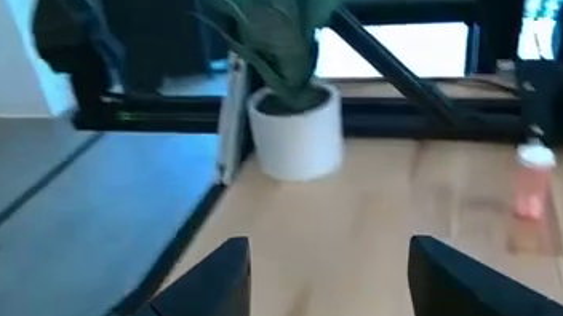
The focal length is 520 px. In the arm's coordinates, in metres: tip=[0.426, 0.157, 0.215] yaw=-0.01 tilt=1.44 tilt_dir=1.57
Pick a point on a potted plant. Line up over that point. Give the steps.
Potted plant: at (287, 71)
Spot straight below the gripper: below the image
Error right in the image ~ -0.023 m
Error up in the image ~ 0.399 m
Image right, in the arm's axes = (cos(yaw), sin(yaw)) = (cos(-0.01), sin(-0.01)) = (1.000, -0.010)
Image up, in the arm's axes = (-sin(yaw), cos(yaw)) = (0.010, 1.000)
Move = error right * image right + error up * image up = -0.023 * (1.000, -0.010) + 0.399 * (0.010, 1.000) = (-0.019, 0.399) m
Target = tip + move = (0.426, 0.157) + (-0.019, 0.399) = (0.407, 0.556) m
Distance to move = sqrt((-0.019)**2 + 0.399**2) = 0.399 m
Lined up before moving (within 0.02 m)? 0.399 >= 0.02, so no
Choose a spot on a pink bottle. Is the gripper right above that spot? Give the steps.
Pink bottle: at (535, 184)
Spot straight below the gripper: below the image
Error right in the image ~ 0.175 m
Error up in the image ~ 0.285 m
Image right, in the arm's axes = (cos(yaw), sin(yaw)) = (cos(-0.01), sin(-0.01)) = (1.000, -0.010)
Image up, in the arm's axes = (-sin(yaw), cos(yaw)) = (0.010, 1.000)
Move = error right * image right + error up * image up = 0.175 * (1.000, -0.010) + 0.285 * (0.010, 1.000) = (0.178, 0.283) m
Target = tip + move = (0.426, 0.157) + (0.178, 0.283) = (0.604, 0.440) m
Distance to move = sqrt(0.178**2 + 0.283**2) = 0.334 m
Lined up (within 0.02 m)? 0.334 >= 0.02, so no
